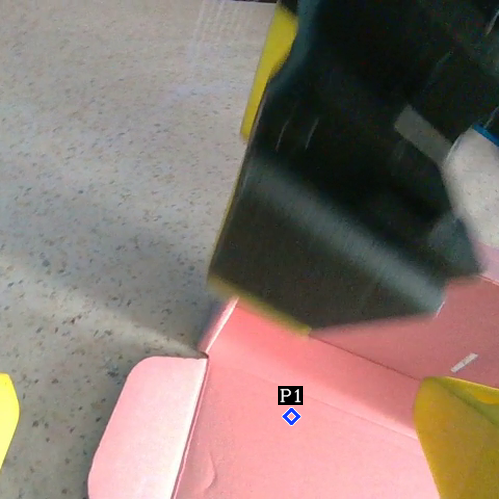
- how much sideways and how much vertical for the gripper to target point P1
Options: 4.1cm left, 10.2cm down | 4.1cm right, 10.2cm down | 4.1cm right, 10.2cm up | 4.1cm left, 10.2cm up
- 4.1cm right, 10.2cm down
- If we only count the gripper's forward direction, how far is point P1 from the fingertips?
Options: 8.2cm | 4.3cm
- 8.2cm
